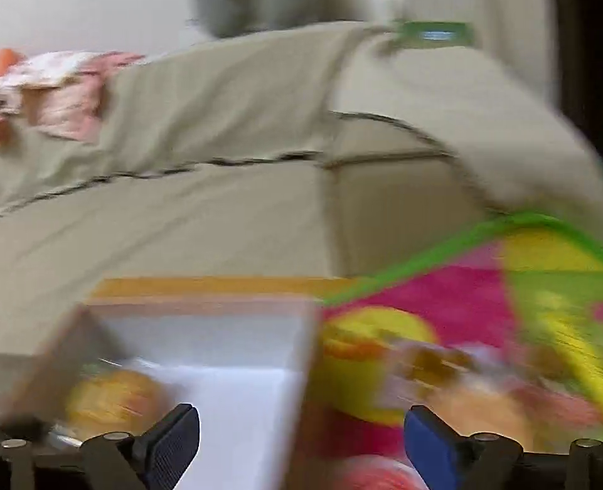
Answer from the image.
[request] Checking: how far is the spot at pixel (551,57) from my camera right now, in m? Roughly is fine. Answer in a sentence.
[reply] The distance between the lens and the spot at pixel (551,57) is 0.60m.
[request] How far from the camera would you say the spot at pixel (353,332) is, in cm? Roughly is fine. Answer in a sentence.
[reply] In this image, the depth of the spot at pixel (353,332) is roughly 36cm.
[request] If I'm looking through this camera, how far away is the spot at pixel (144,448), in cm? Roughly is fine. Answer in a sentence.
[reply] Looking through the camera, the spot at pixel (144,448) is about 9cm away.
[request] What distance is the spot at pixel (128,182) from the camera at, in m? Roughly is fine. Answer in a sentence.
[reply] Relative to the camera, the spot at pixel (128,182) sits at a depth of 1.04m.
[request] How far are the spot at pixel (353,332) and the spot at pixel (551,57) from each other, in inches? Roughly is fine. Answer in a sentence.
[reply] Taking depth into account, the spot at pixel (353,332) and the spot at pixel (551,57) are 22in apart.
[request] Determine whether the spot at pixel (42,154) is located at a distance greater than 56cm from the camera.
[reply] Yes
